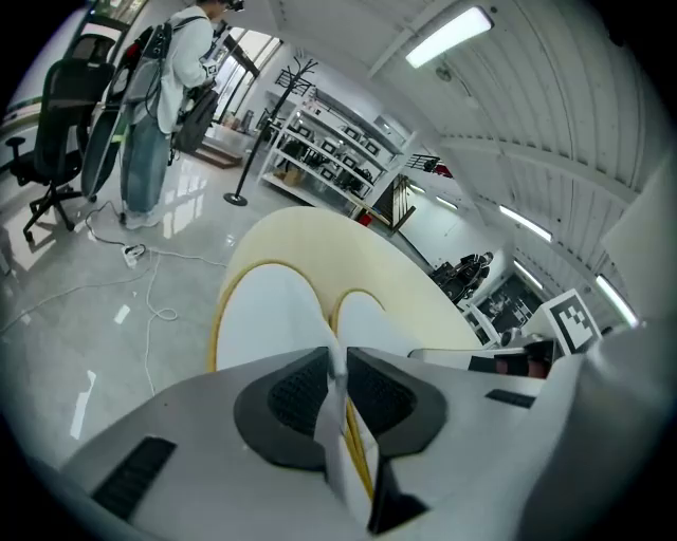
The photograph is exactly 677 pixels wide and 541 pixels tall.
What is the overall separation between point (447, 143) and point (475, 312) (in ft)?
10.71

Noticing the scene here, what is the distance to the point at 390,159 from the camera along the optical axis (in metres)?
2.97

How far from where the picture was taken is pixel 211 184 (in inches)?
63.55

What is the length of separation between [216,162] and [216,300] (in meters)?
2.63

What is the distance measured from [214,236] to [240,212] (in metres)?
0.57

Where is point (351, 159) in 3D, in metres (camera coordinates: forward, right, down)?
(2.565, 0.198, -2.029)

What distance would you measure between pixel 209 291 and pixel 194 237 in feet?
1.81

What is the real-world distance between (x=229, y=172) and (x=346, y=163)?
205.7 cm

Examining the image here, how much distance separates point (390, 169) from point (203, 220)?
3280mm

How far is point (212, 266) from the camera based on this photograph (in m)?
1.00

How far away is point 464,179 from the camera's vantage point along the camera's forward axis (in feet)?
10.37

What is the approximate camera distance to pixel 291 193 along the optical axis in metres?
2.99

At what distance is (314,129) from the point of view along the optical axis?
7.358ft

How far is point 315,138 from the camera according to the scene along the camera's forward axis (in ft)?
7.88

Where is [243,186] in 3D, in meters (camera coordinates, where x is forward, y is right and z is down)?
(2.075, -1.492, -1.290)

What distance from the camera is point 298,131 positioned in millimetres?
2186

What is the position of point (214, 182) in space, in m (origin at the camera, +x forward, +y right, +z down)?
(1.689, -1.736, -1.208)

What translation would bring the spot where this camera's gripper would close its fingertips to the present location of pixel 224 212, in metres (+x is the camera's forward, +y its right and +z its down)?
(1.338, -1.258, -0.671)

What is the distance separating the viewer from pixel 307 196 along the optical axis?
9.527 feet
